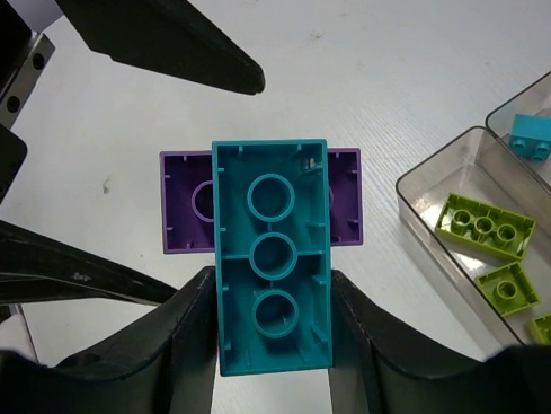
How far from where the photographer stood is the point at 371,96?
0.417 m

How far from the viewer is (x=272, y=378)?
0.357 metres

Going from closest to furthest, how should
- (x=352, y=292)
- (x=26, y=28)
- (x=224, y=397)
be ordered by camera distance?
(x=352, y=292) < (x=26, y=28) < (x=224, y=397)

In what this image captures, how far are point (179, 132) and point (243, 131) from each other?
0.073 metres

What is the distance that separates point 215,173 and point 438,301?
0.907 feet

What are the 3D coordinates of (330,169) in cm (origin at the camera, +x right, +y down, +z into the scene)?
(1.8, -1.2, 14.3)

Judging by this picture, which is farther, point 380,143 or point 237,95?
point 237,95

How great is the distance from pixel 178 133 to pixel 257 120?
0.087 m

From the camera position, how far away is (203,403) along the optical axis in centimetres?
10.7

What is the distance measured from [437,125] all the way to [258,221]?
30.9 centimetres

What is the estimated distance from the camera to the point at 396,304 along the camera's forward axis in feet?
1.147

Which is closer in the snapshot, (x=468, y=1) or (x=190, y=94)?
(x=468, y=1)

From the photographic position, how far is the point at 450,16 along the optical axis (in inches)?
16.59

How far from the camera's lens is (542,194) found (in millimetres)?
296

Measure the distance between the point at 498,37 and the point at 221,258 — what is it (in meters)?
0.390

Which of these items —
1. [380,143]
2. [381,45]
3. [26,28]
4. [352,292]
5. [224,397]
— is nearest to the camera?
[352,292]

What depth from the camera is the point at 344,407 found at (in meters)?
0.096

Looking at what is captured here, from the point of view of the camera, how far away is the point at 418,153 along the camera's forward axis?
0.385 meters

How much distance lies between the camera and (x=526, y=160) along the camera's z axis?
355 millimetres

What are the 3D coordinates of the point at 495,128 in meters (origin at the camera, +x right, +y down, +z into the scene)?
(0.166, -0.059, 0.335)

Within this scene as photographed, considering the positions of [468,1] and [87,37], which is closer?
[87,37]

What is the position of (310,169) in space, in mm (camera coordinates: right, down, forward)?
(10, -10, 125)

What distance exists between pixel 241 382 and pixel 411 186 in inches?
8.24
